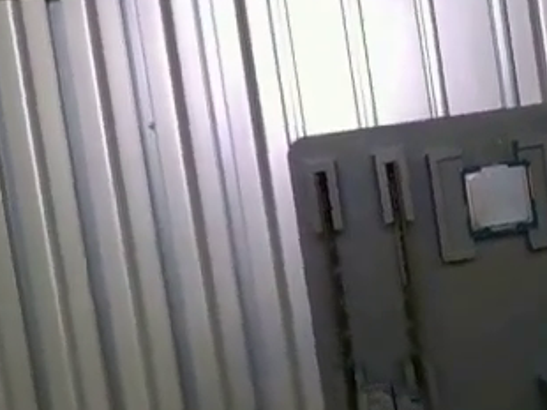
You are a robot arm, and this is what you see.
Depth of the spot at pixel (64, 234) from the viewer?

~38.9 centimeters

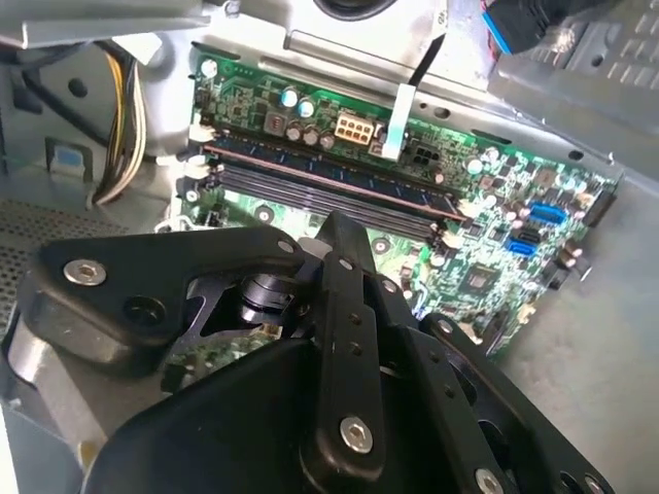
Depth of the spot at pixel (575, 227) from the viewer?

~24.8 centimeters

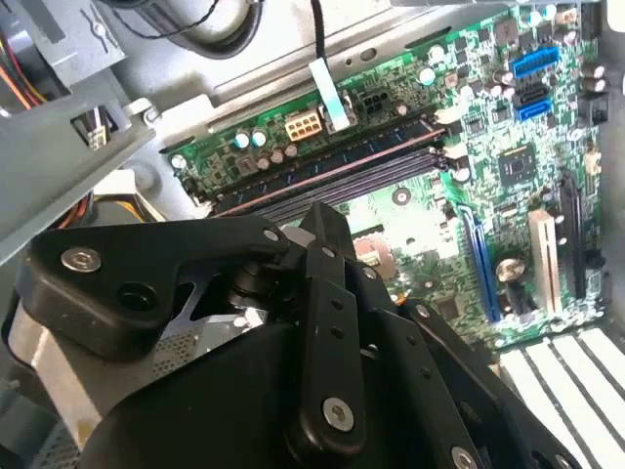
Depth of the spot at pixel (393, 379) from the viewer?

~8.0 centimeters

